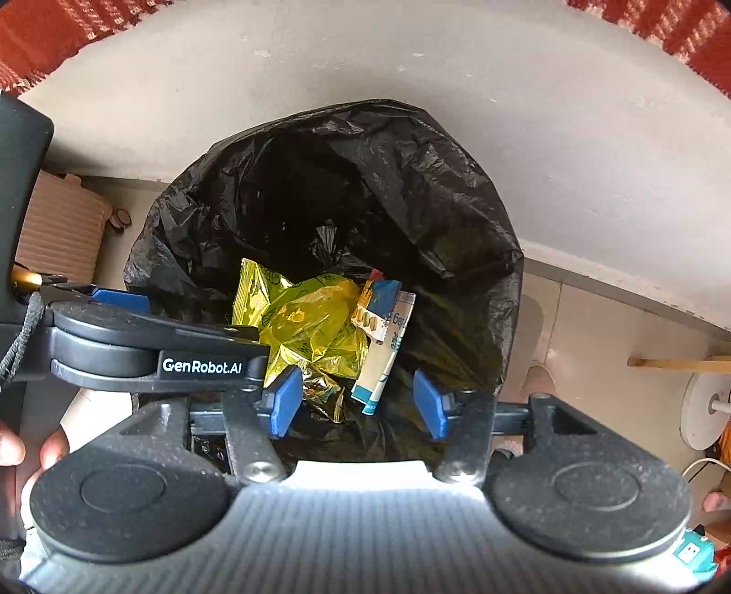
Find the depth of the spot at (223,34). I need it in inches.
Estimated at 6.8 in.
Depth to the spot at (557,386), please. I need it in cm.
Looks like 51.3 cm.
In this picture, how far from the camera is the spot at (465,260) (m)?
The spot at (465,260) sits about 0.217 m away.
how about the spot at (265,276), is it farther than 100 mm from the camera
yes
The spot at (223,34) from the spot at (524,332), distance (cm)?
Straight line: 51.7 cm.
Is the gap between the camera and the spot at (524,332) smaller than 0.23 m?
no
